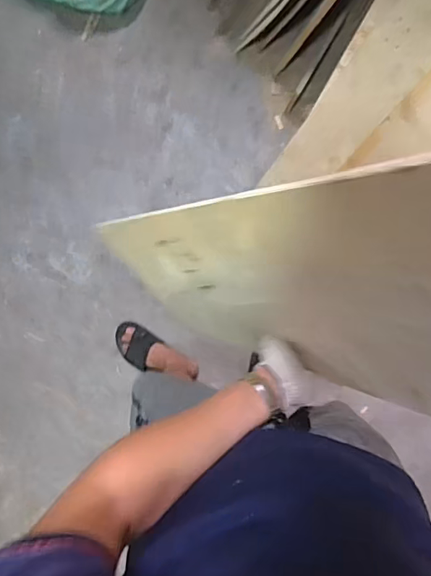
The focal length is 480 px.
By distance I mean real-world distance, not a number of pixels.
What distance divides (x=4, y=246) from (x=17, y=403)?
0.448 m

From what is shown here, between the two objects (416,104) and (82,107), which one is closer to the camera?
(416,104)

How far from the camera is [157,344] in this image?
1.315m

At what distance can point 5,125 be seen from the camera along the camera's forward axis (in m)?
1.385

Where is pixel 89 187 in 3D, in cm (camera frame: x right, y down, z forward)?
(-36.3, -28.4, 140.2)

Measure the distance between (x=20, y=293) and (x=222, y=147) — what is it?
0.715 m

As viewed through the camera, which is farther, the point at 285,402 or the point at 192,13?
the point at 192,13

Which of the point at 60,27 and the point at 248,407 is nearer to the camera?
the point at 248,407

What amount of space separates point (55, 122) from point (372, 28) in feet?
2.900

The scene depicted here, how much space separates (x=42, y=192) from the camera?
1403mm

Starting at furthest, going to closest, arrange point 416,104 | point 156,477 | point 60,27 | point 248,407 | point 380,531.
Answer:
point 60,27
point 416,104
point 248,407
point 156,477
point 380,531

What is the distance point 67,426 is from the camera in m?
1.357

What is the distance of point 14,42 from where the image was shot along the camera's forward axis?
1.373 metres

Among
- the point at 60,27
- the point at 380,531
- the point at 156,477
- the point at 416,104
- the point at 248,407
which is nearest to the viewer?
the point at 380,531

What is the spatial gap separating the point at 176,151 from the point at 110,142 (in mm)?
190

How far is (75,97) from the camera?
1401 mm

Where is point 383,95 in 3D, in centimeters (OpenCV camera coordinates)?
(35.5, -40.4, 102.6)

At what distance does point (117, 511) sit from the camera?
0.407 m

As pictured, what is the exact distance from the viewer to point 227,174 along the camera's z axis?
1408 mm

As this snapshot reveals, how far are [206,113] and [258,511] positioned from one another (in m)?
1.236

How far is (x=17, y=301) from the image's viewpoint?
54.45 inches

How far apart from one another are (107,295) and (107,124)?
49.0cm

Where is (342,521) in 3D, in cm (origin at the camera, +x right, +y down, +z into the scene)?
(9.8, 18.0, 36.4)
